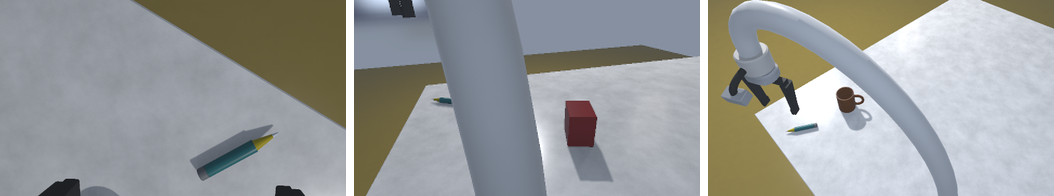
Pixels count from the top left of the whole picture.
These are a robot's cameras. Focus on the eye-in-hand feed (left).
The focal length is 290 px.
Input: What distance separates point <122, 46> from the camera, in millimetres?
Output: Depth: 358 mm.
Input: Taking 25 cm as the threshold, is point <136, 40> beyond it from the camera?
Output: yes
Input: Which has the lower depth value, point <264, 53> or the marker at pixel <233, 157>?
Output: The closer one is the marker at pixel <233, 157>.
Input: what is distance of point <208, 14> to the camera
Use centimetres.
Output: 122.8 cm from the camera.
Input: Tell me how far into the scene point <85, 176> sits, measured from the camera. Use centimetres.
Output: Maybe 39.6 cm.
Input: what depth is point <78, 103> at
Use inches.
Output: I'd say 14.8 in.
